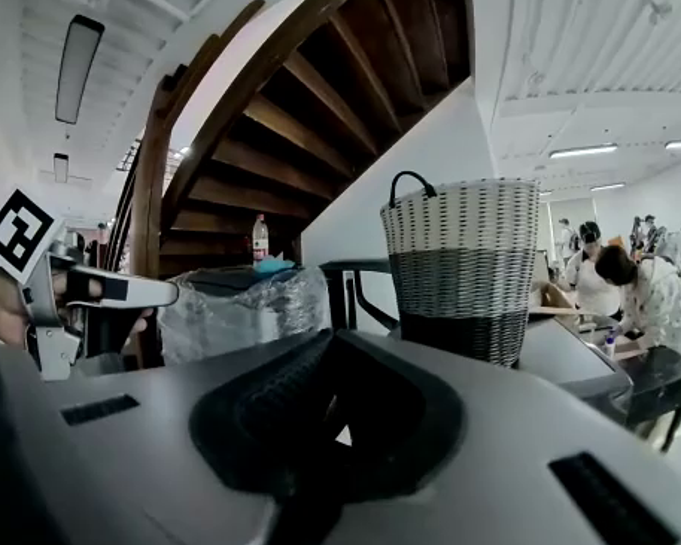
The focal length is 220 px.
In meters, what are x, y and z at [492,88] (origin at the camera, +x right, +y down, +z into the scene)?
(1.227, -1.369, 1.188)

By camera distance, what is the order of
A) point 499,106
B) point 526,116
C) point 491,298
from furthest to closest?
1. point 526,116
2. point 499,106
3. point 491,298

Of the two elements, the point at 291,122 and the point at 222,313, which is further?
the point at 291,122

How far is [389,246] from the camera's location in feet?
2.007

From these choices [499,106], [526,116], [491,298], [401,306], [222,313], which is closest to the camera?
[491,298]

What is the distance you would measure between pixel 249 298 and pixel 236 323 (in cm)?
9.9

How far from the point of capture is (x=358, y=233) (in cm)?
192.2

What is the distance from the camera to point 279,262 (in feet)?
2.887

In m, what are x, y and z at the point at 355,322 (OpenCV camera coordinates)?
(0.094, 0.316, 1.435)

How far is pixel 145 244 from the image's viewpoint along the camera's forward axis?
3.517 ft

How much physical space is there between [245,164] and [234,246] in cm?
91.3

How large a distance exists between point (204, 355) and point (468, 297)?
82.5 cm

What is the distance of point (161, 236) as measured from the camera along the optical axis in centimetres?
118.1

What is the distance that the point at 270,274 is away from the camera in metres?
0.780

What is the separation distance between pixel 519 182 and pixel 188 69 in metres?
1.691

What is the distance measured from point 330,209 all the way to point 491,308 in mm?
1758

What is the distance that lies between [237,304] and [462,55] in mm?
2124

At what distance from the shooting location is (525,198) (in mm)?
361

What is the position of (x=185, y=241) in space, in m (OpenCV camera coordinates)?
(-1.156, -0.187, 1.470)

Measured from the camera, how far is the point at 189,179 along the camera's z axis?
0.942 metres

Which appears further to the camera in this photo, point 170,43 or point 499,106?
point 499,106

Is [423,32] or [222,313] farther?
[423,32]

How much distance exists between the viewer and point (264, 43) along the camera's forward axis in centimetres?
63.9
